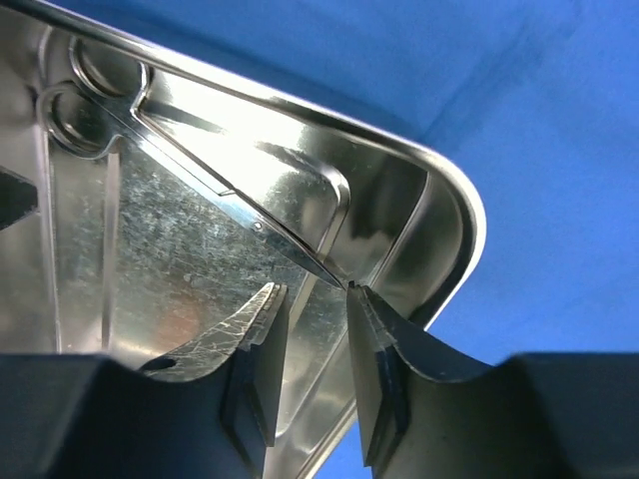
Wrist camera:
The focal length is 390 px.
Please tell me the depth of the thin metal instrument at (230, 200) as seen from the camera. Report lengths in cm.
Around 16.0 centimeters.
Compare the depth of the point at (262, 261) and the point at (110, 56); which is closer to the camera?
The point at (110, 56).
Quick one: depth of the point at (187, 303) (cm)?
Around 19.7 centimeters.
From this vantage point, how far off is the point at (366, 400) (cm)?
Around 8.7 centimeters.
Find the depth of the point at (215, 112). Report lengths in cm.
Around 14.0 centimeters.
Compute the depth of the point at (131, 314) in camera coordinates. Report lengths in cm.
Around 20.5 centimeters.
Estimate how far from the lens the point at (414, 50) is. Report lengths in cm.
Around 12.6 centimeters.
